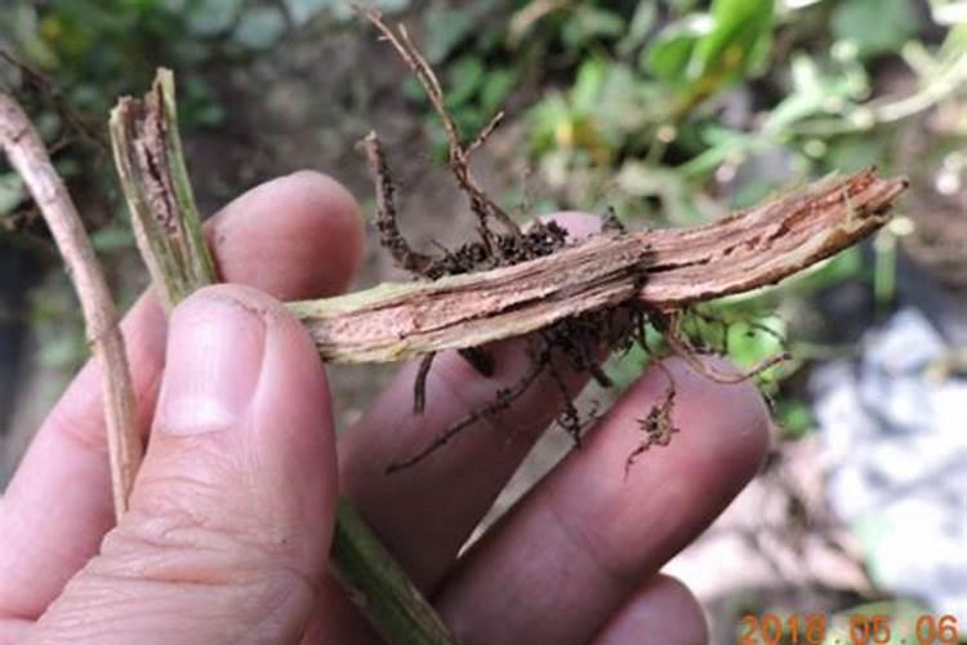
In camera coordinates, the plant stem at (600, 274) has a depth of 193 millimeters.
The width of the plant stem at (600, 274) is 8 millimeters.
